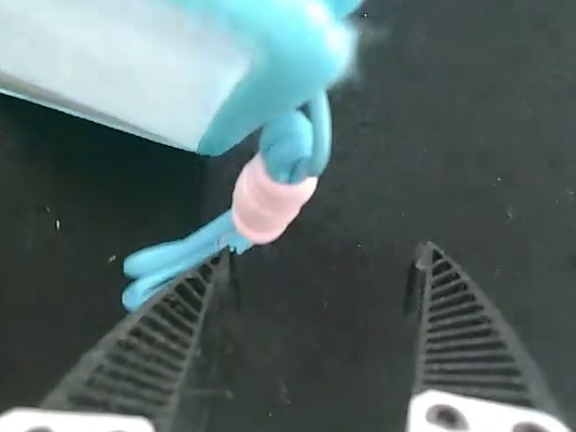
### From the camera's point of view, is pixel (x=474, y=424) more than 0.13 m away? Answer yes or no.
no

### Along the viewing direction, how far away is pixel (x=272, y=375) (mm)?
229 mm

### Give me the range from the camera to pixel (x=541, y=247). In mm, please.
291 mm

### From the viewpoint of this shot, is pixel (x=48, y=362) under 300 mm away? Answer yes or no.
yes

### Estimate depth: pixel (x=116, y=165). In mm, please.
226 mm

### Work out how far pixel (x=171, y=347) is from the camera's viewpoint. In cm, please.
9.5 cm

